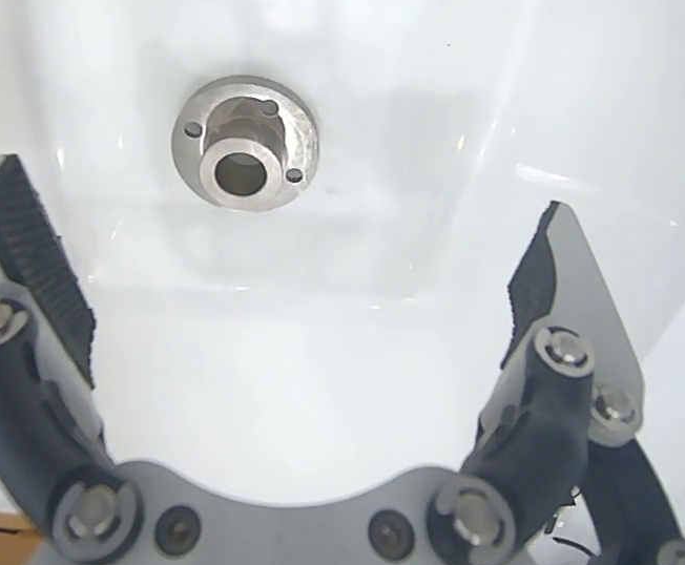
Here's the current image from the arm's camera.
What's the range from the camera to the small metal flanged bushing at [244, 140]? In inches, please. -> 6.4 inches
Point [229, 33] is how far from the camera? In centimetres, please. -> 15.8 centimetres
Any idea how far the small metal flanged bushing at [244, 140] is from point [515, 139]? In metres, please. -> 0.105 metres
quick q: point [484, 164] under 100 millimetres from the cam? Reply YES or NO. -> NO
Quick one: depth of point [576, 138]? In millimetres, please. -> 194 millimetres
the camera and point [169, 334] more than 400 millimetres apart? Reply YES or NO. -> NO
